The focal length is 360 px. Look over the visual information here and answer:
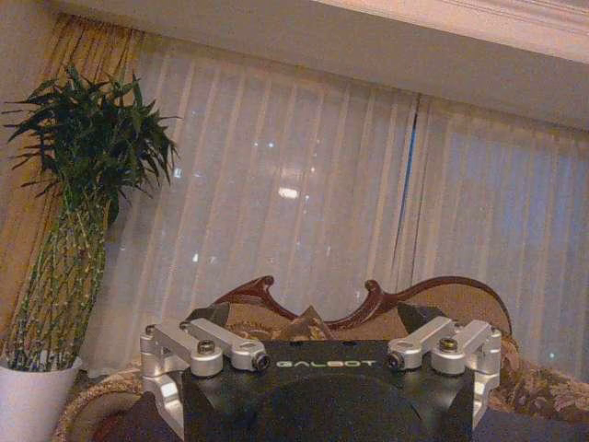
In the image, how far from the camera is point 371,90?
2719mm

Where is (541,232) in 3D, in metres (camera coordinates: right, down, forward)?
(1.874, 0.052, 2.747)

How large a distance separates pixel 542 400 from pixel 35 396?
2181mm

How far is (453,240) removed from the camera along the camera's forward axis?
269.1cm

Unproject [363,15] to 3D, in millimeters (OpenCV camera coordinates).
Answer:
(344, -1062, 1819)

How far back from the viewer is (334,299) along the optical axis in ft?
8.47

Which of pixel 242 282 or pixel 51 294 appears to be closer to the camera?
pixel 51 294

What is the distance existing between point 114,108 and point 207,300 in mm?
1323

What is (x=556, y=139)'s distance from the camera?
2846 mm

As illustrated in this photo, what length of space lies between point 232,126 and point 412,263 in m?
1.65

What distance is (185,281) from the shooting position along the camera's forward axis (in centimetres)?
250.6

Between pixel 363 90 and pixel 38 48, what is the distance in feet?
7.27

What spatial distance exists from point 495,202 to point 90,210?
2.71m

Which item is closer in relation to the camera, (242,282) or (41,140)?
(41,140)

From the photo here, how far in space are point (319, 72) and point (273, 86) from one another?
1.180 ft

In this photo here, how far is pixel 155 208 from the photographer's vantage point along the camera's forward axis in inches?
99.40

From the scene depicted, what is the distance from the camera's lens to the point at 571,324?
267.0cm

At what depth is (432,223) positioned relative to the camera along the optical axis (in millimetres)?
2694

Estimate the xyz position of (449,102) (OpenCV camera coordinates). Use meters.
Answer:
(1.192, -0.954, 2.800)

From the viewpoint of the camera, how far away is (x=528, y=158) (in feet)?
9.23

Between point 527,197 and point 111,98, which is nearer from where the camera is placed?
point 111,98
